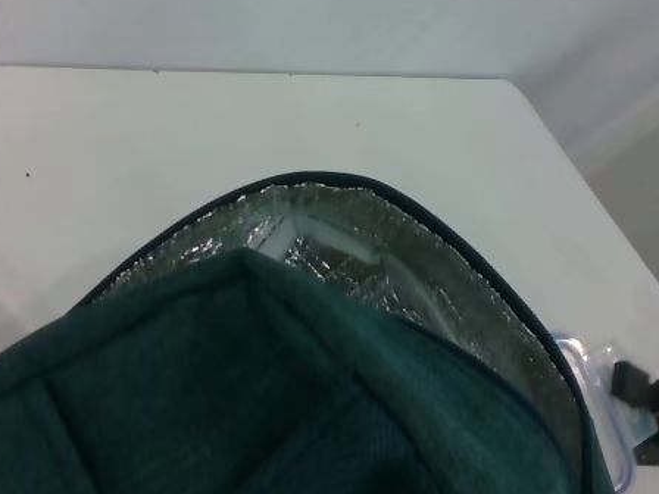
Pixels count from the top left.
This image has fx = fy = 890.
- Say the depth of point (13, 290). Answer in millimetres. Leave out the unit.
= 400
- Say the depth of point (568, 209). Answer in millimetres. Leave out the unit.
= 865
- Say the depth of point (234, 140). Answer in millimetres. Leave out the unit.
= 570
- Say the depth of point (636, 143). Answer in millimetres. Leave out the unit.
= 1527
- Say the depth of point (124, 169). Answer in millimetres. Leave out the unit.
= 489
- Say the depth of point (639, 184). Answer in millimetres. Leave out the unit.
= 1536
